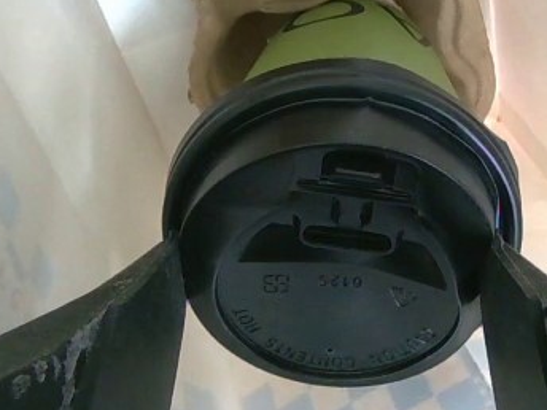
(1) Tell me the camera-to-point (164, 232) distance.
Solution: Roughly 15 centimetres.
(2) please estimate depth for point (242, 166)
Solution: Roughly 13 centimetres.
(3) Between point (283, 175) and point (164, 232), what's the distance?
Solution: Roughly 4 centimetres.
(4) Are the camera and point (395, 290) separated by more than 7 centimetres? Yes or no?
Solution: Yes.
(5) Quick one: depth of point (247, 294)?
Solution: Roughly 14 centimetres.
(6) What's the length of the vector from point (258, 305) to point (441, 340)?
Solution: Roughly 4 centimetres.
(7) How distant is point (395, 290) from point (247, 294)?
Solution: Roughly 3 centimetres.
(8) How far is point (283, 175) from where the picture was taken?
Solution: Roughly 13 centimetres.
